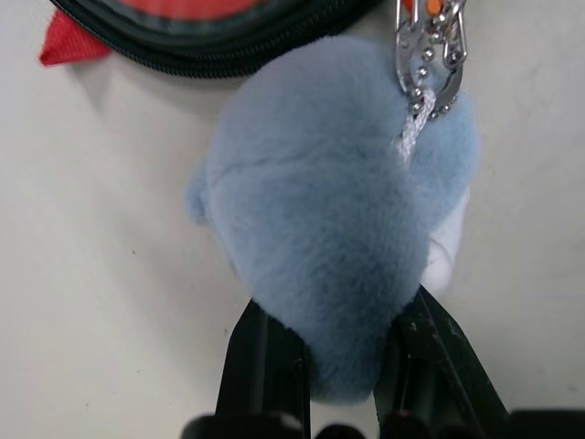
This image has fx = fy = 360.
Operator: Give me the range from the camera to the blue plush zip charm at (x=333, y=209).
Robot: The camera is 6.3 centimeters from the blue plush zip charm at (x=333, y=209).
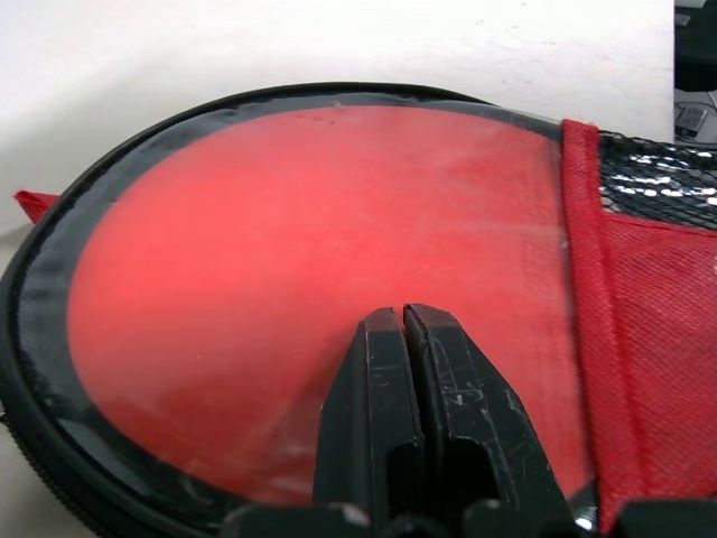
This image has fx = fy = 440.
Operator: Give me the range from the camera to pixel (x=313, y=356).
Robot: The camera is 10.4 centimeters from pixel (x=313, y=356).
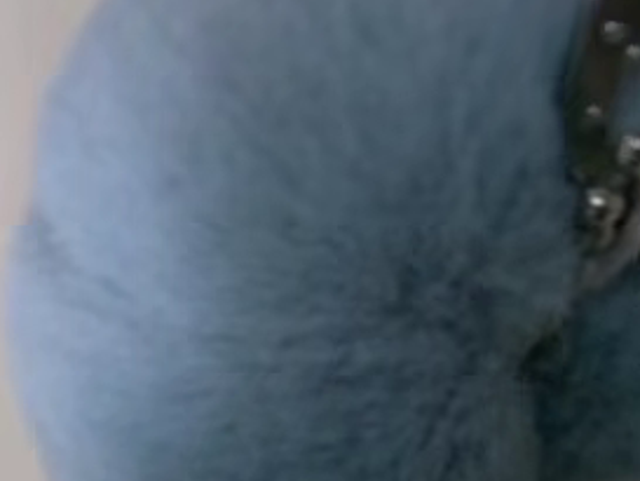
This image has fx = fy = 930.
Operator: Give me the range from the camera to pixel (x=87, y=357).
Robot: The camera is 5.9 centimeters from pixel (x=87, y=357).
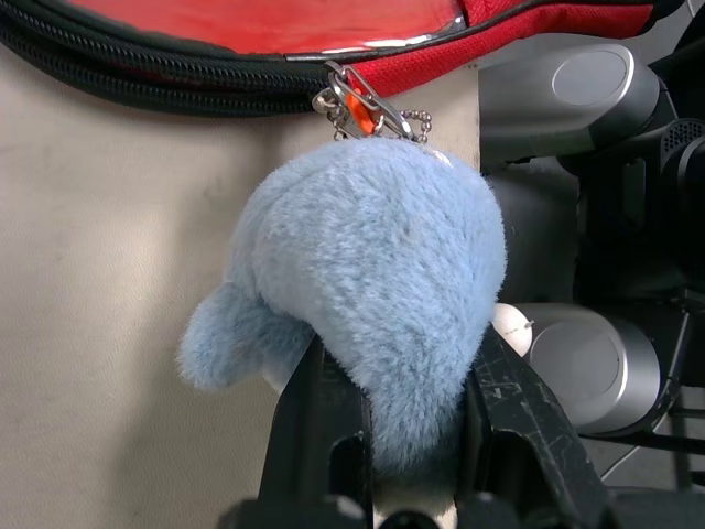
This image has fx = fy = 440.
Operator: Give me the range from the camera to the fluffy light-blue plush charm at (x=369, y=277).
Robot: The camera is 6.4 centimeters from the fluffy light-blue plush charm at (x=369, y=277).
